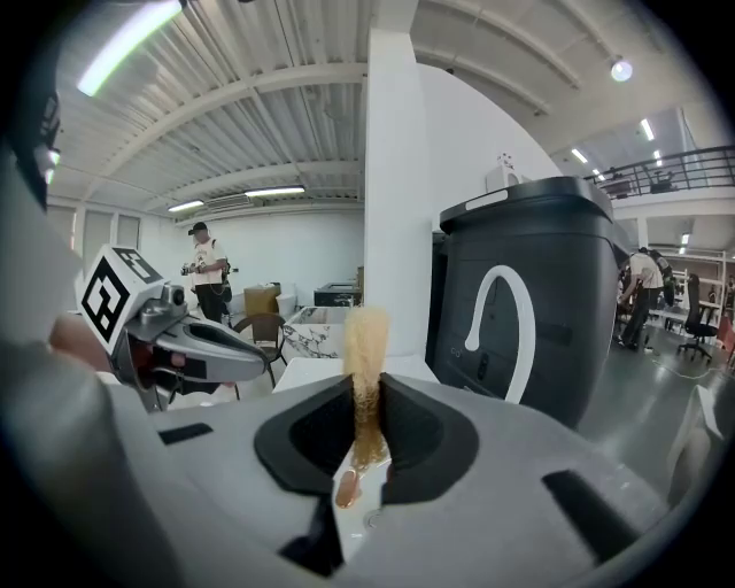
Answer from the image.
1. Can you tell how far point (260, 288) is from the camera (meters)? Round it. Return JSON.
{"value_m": 3.63}
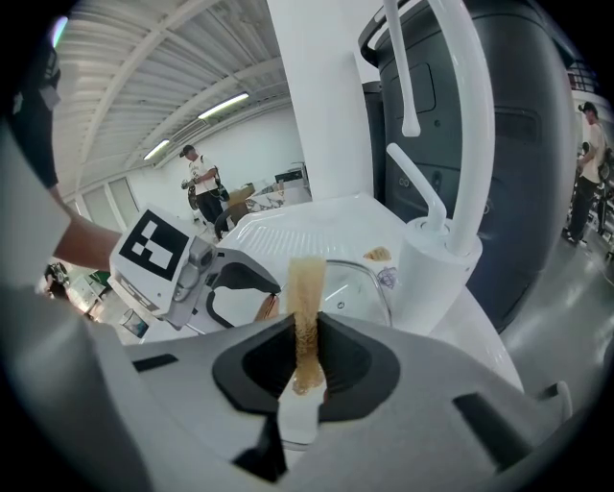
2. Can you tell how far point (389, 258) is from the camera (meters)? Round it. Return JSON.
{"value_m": 0.23}
